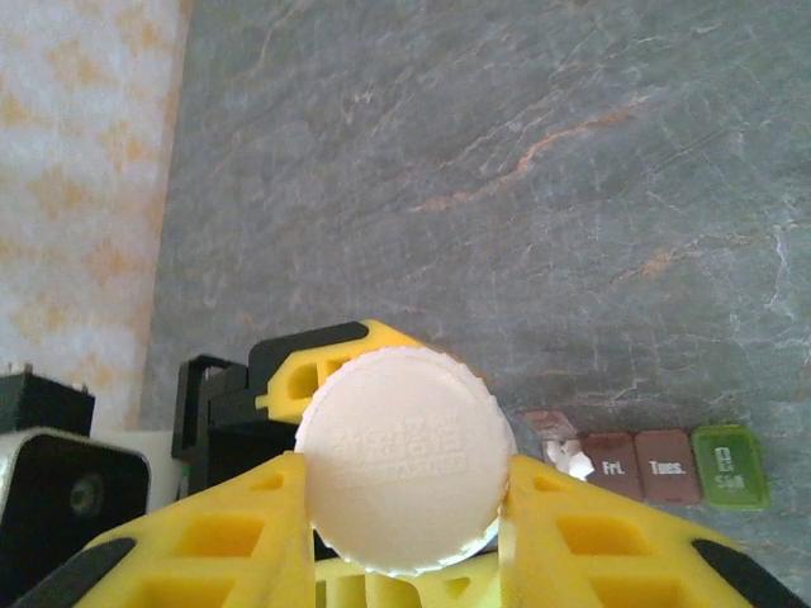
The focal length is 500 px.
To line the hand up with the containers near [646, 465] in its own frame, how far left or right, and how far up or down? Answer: right: 13.1 centimeters, down: 13.1 centimeters
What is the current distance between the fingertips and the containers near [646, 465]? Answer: 23.1 centimeters
